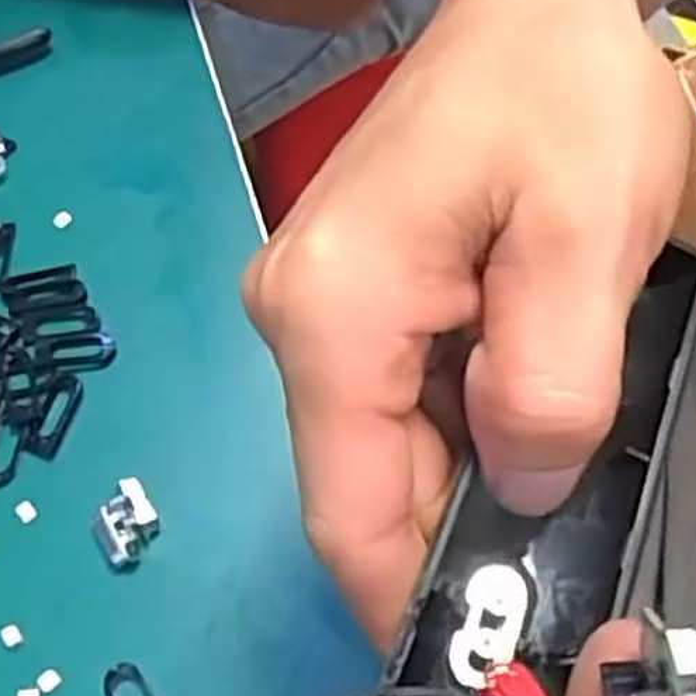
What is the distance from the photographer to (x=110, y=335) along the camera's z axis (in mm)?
348

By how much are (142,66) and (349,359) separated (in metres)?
0.267

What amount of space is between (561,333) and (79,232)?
24.3cm

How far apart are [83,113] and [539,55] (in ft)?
0.853

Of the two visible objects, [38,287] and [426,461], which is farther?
[38,287]

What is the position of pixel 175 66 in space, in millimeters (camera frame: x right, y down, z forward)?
(-71, -115, 396)

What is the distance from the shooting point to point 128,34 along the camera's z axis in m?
0.407

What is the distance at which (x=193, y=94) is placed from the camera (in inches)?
15.36

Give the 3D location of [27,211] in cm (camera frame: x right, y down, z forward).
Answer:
(-12.2, -5.2, 37.0)

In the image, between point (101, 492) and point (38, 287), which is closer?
point (101, 492)

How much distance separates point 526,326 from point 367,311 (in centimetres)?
2.7

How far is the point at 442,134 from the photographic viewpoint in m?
0.172

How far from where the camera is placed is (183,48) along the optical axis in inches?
15.72

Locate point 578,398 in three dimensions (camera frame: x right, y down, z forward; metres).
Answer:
(0.038, 0.008, 0.170)

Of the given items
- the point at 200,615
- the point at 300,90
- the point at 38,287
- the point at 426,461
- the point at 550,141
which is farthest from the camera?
the point at 300,90

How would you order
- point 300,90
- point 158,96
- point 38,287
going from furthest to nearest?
point 300,90 → point 158,96 → point 38,287

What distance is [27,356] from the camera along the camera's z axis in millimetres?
344

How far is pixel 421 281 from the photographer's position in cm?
17.2

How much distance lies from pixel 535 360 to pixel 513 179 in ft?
0.101

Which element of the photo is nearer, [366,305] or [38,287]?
[366,305]

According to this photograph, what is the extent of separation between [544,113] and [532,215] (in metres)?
0.019

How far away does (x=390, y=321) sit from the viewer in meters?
0.171

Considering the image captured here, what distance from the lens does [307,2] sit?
0.400 m
